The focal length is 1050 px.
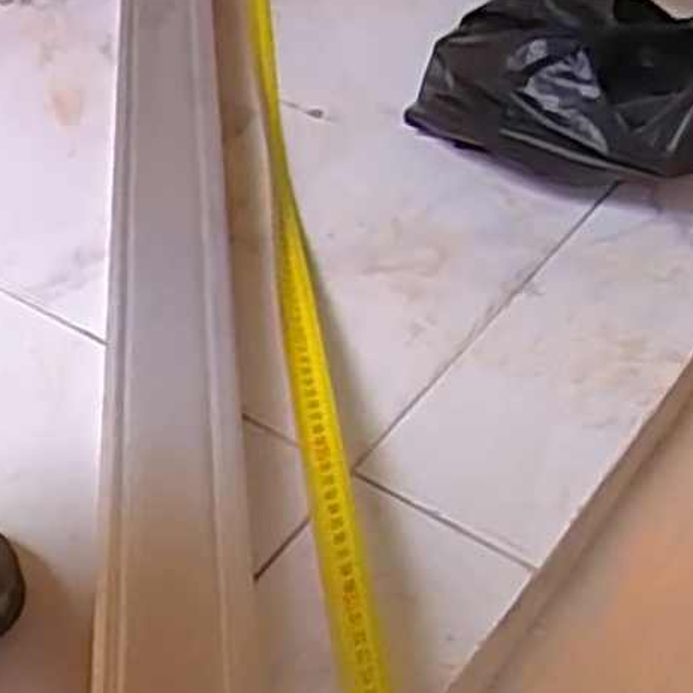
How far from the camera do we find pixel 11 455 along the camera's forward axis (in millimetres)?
575

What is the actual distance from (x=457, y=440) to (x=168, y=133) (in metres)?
0.30

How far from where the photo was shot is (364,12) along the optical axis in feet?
3.09

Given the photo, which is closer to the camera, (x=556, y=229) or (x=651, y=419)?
(x=651, y=419)

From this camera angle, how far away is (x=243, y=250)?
0.70m

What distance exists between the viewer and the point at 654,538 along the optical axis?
0.56 meters

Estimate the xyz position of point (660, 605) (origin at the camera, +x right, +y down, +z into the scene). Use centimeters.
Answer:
(15.7, 13.0, 52.5)

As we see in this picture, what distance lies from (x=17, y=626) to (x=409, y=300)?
306 millimetres

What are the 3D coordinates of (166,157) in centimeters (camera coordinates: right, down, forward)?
(-11.7, -12.0, 69.1)

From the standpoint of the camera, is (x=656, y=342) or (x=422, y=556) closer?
(x=422, y=556)

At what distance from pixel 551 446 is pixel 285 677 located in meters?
0.19

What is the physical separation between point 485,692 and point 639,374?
0.21 meters

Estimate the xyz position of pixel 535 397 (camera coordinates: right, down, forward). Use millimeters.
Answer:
(102, 30, 585)

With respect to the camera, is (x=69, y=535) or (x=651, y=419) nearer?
(x=69, y=535)

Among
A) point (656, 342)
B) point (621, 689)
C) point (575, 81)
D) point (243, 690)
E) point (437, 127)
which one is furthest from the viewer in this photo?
point (437, 127)

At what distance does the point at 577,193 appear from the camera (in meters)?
0.71

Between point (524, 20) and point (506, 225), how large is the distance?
14.6cm

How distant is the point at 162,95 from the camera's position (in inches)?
29.71

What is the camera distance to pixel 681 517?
56.4cm

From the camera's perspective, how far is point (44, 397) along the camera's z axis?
1.961ft

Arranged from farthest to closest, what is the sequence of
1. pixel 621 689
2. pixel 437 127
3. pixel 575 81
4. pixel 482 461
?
1. pixel 437 127
2. pixel 575 81
3. pixel 482 461
4. pixel 621 689

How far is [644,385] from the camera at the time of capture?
1.952ft

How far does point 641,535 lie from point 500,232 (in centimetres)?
22.4
